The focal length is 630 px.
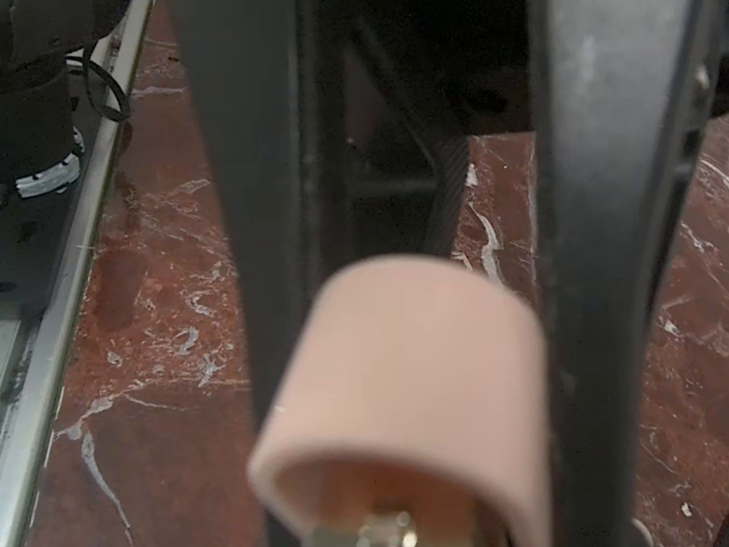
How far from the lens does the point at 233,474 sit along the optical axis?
1.001 ft

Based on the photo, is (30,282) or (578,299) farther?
(30,282)

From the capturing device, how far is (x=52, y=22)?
311 mm

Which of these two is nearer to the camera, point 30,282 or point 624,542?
point 624,542

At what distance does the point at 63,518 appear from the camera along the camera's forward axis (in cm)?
28.7

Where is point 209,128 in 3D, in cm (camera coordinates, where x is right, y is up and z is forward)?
(-1.5, 1.4, 6.8)

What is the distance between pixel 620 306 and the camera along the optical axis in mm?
52

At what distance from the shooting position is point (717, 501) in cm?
32.2

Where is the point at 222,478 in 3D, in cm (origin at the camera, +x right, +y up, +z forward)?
(-5.5, -8.0, 30.3)

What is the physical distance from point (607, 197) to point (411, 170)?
5.6 centimetres

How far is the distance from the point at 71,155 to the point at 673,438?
37.3 centimetres

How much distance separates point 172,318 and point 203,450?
0.240 feet

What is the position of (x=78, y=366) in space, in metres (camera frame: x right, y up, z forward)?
(-0.124, -0.036, 0.331)

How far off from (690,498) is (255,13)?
1.128ft

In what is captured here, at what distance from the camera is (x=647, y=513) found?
0.314 metres

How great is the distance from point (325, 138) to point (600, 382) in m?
0.035

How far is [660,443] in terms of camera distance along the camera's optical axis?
1.120 feet

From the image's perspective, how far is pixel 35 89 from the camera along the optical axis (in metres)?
0.349

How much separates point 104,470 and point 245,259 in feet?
0.858

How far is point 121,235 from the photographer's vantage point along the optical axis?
1.273ft
